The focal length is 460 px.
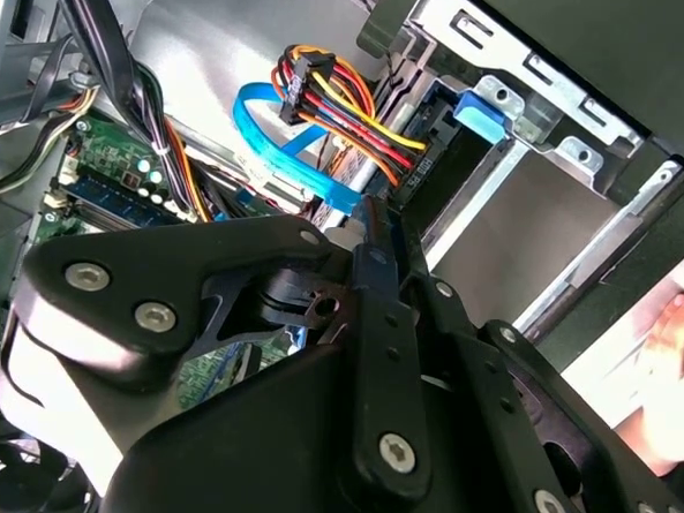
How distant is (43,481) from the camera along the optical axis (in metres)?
0.309

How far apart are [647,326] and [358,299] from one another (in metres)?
0.383

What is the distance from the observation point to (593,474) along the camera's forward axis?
90 mm

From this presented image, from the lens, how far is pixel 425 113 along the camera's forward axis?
15.7cm

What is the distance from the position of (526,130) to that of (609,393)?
36.1cm

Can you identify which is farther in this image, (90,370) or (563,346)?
(563,346)

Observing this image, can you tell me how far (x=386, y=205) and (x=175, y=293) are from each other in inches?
3.57

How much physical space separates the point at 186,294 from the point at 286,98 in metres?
0.097

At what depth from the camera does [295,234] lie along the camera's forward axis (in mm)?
110

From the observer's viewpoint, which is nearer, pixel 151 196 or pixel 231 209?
pixel 231 209

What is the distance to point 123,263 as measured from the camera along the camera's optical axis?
77 millimetres

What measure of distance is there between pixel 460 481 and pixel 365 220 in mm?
82

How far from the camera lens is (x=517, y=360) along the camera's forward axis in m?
0.111

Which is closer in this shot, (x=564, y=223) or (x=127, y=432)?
(x=127, y=432)

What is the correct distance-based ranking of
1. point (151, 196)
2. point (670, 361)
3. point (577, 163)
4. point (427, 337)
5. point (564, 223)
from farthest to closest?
point (670, 361) → point (151, 196) → point (564, 223) → point (577, 163) → point (427, 337)

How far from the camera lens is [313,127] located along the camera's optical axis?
0.819ft

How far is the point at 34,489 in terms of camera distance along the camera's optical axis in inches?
11.92

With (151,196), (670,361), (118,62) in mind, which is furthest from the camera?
(670,361)

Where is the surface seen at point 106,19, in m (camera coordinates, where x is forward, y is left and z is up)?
(0.167, 0.086, 0.086)

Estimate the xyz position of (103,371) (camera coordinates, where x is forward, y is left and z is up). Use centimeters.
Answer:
(6.8, 3.6, -1.7)

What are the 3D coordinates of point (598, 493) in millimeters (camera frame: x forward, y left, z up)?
(86, -50, -46)

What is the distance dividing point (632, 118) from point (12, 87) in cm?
25.1

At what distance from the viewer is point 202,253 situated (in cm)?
8.9
